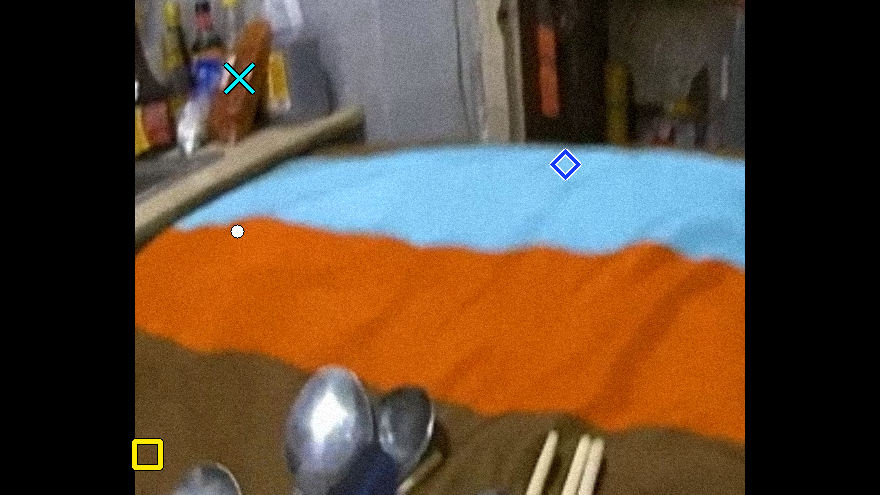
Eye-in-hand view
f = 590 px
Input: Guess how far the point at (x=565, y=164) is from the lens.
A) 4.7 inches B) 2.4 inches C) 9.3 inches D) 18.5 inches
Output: D)
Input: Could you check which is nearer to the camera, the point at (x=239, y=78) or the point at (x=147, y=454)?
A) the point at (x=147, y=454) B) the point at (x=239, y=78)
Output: A)
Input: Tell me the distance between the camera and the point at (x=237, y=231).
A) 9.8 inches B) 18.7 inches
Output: B)
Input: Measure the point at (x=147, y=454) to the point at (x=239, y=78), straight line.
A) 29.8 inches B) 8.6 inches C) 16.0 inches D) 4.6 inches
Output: A)
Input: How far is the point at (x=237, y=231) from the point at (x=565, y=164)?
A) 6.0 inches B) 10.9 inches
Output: B)
